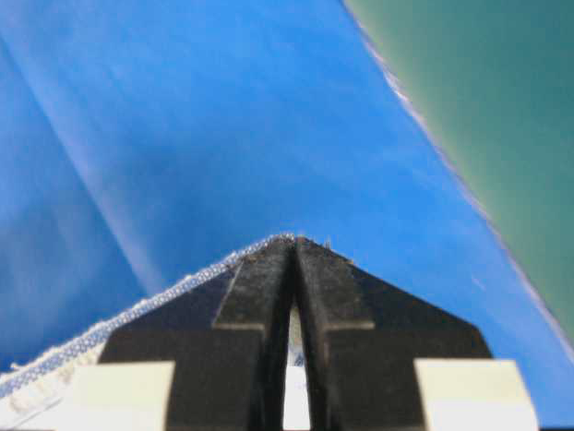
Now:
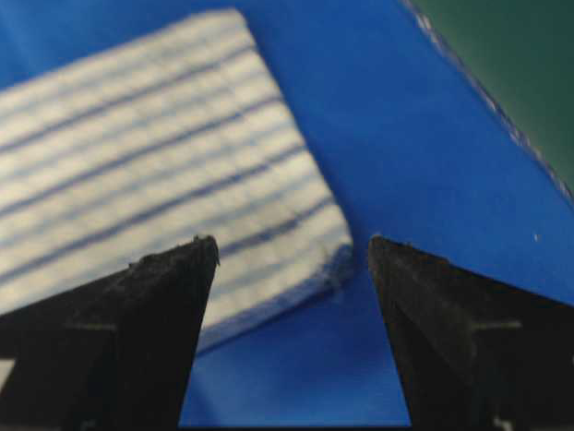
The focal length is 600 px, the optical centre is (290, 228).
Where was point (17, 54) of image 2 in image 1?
[31, 86]
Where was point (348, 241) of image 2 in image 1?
hidden
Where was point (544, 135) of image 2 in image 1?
[492, 194]
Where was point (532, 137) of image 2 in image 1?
[483, 195]
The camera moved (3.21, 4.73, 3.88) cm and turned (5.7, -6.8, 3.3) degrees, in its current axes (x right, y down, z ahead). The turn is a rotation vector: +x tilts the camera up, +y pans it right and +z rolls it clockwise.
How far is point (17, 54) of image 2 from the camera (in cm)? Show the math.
Match in image 1: (31, 86)
Lens distortion: small
Without the rotation = (31, 86) rotated by (-5.7, 6.8, -3.3) degrees = (110, 165)
Shift in y = 165 − 54 = 111 px
Pixels from centre = 165 − 228 = -63 px
Depth = (focal length × move down − pixels from centre × move ahead) ÷ shift = (600 × 4.73 − (-63) × 3.88) ÷ 111 = (2838 − (-244.44)) ÷ 111 = 3082.44 ÷ 111 = 27.8 cm
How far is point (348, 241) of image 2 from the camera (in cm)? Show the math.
Match in image 1: hidden, so can't triangulate
Depth ≈ 24.6 cm
